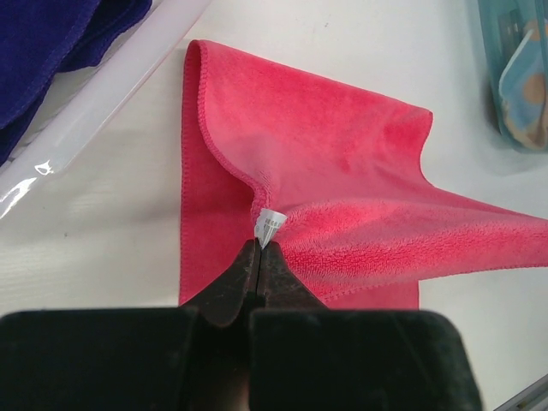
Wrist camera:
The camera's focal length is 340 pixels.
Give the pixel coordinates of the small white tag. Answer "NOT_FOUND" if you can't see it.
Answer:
<270, 226>
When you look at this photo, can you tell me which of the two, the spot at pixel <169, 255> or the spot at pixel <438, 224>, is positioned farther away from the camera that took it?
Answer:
The spot at pixel <169, 255>.
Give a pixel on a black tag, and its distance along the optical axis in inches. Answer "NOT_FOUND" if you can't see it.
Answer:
NOT_FOUND
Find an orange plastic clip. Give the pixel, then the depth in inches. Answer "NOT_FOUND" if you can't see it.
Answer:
NOT_FOUND
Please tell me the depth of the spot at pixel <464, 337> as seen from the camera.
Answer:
Around 17.3 inches.
